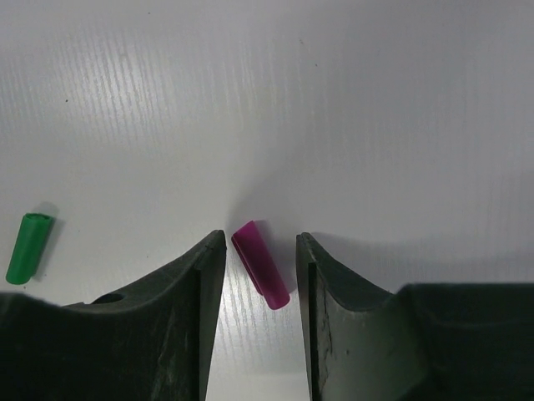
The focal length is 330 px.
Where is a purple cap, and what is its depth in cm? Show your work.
Position in the image: (251, 248)
Opposite edges: (241, 228), (281, 308)
Apparent size = √((281 - 241)² + (308 - 228)²) = 89 px
Actual size ≈ 4.1 cm
Distance from the camera = focal length · actual size / apparent size = 330 · 4.1 / 89 = 15.2 cm
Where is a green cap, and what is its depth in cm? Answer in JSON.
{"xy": [36, 225], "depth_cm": 16.4}
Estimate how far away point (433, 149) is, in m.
0.14
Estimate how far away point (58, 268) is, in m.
0.18
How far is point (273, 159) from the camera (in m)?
0.15
